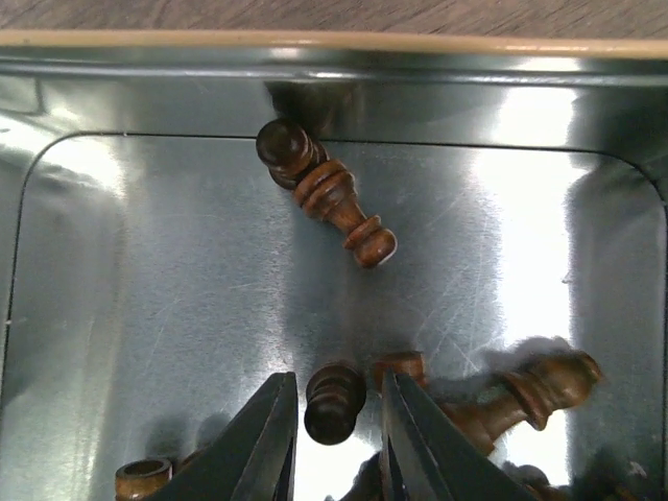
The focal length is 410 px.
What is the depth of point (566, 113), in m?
0.084
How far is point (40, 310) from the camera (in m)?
0.120
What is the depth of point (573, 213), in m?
0.108
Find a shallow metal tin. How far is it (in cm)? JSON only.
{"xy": [168, 279], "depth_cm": 11.7}
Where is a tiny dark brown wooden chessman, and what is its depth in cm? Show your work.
Position in the image: (320, 183)
Endpoints: (264, 126), (390, 256)
Size in pixels = √((390 - 264)² + (256 - 126)²) = 181 px
Physical size ≈ 4.2 cm
Distance = focal length · physical size / size in pixels = 410 · 4.2 / 181 = 9.5 cm
